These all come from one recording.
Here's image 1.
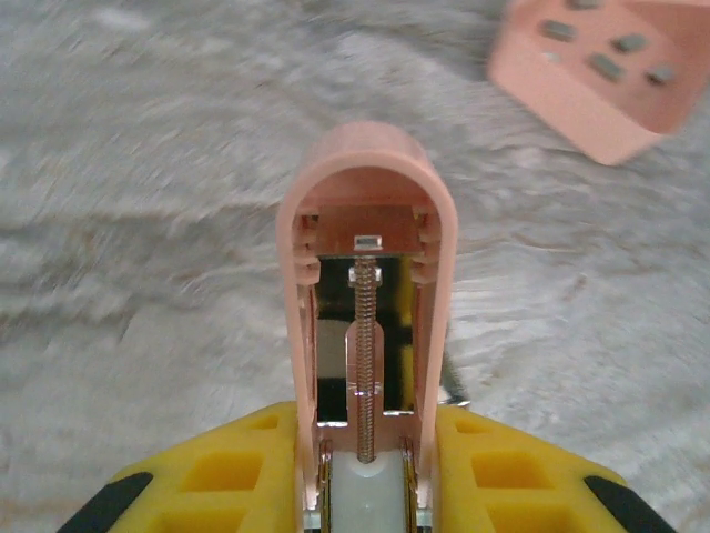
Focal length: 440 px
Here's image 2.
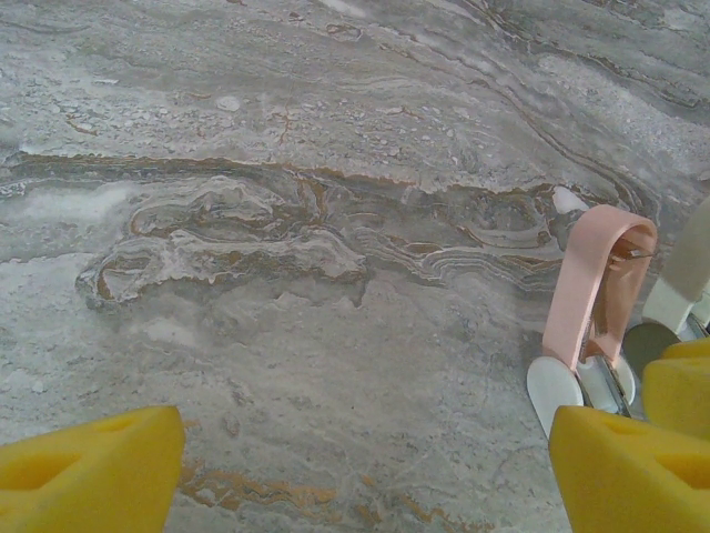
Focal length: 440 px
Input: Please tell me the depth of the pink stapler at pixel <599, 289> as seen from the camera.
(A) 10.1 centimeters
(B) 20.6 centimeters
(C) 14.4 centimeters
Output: (C) 14.4 centimeters
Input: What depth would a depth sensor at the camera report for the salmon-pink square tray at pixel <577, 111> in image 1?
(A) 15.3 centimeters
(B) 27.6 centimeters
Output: (B) 27.6 centimeters
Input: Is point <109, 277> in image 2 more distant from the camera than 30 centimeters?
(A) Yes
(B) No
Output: (B) No
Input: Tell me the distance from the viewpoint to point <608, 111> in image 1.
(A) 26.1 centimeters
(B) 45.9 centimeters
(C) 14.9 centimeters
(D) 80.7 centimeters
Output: (A) 26.1 centimeters
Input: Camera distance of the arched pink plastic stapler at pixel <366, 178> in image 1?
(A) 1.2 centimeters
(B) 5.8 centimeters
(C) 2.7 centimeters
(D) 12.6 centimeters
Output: (B) 5.8 centimeters
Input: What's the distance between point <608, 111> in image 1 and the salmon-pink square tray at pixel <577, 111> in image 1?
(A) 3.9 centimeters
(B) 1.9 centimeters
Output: (B) 1.9 centimeters
